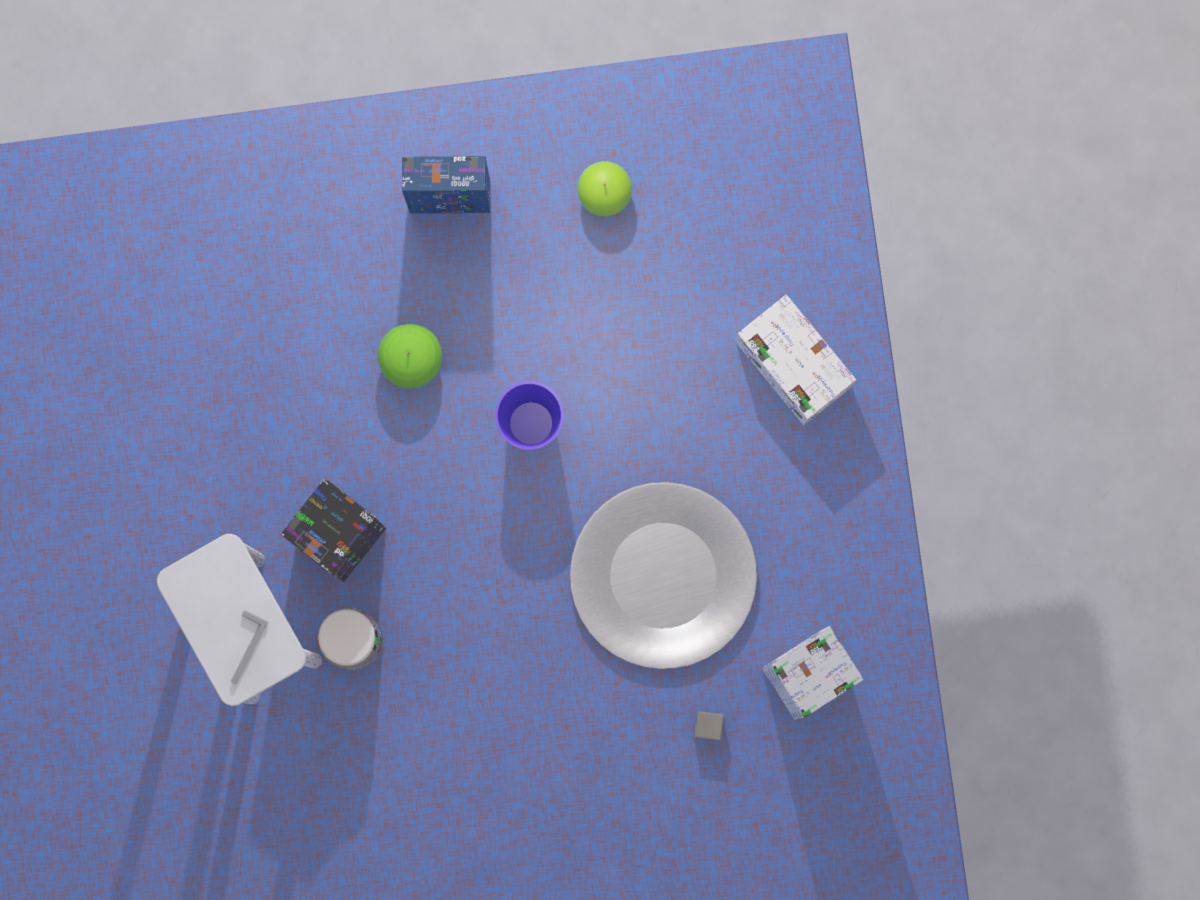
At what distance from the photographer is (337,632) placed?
3.895 m

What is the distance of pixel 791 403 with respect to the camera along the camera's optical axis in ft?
13.070

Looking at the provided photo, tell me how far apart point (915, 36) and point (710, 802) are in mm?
1431

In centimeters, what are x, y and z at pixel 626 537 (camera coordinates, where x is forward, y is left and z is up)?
(401.8, -3.0, -9.9)

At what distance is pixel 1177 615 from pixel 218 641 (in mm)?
1676

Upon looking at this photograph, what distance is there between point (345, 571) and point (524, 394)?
28.2 cm

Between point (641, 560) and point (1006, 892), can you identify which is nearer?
point (641, 560)

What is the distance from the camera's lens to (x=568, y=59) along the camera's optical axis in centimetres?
499.0

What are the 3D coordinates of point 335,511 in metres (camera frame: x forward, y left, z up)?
(3.828, 0.285, -0.066)

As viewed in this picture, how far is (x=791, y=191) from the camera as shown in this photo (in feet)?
13.304

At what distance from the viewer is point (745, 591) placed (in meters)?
4.003

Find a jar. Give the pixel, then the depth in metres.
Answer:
(350, 639), 3.895 metres

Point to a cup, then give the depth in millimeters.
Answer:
[529, 415], 4030 millimeters

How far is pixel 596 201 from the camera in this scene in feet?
13.132

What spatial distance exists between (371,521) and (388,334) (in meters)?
0.265

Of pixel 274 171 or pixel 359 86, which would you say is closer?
pixel 274 171

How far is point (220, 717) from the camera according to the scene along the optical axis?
4005 millimetres

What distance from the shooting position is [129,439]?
403.2 centimetres

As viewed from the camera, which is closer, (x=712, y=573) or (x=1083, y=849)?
(x=712, y=573)
